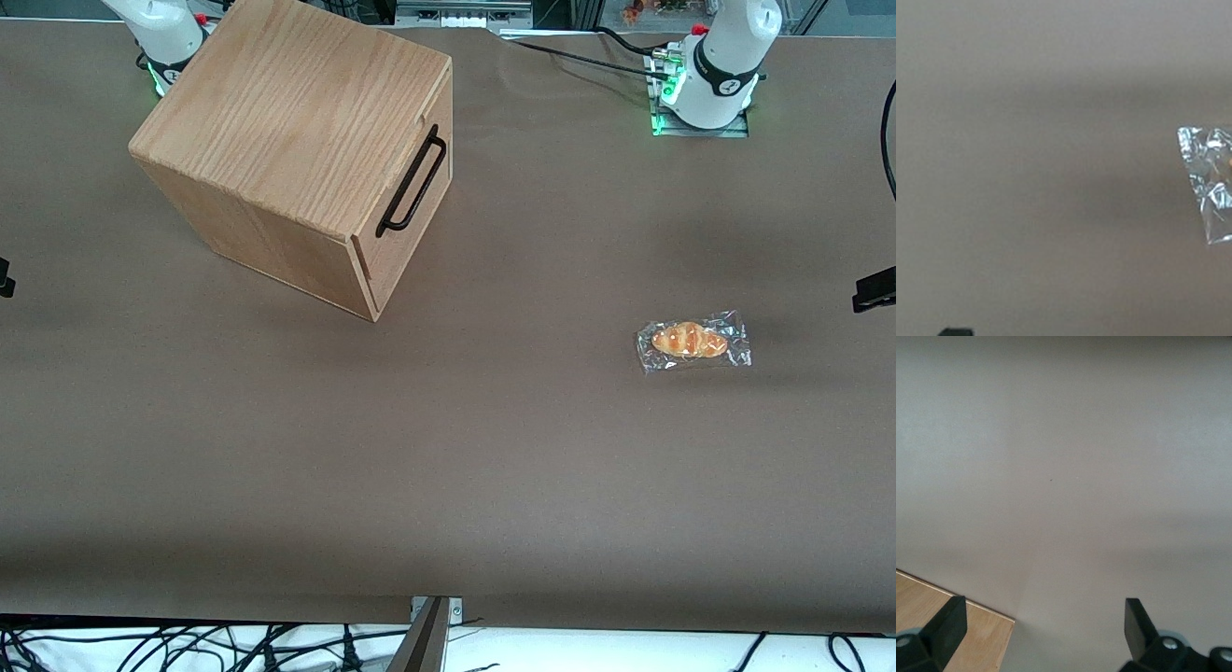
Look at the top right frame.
Q1. Checking: how far is the point at column 1097, row 80 from my camera right now? Reply in plain English.
A1. From where the picture was taken, the point at column 1097, row 80 is about 51.0 cm away.

Q2. Compute the depth of the point at column 1147, row 251 in camera coordinates. Reply in plain English.
A2. The z-distance from the camera to the point at column 1147, row 251 is 54.7 cm.

Q3. Guess how far the point at column 1123, row 83 is from the lens. Reply in plain English.
A3. Looking through the camera, the point at column 1123, row 83 is about 50.6 cm away.

Q4. Depth estimate for the point at column 983, row 17, please. Reply in plain English.
A4. The camera depth at the point at column 983, row 17 is 51.3 cm.

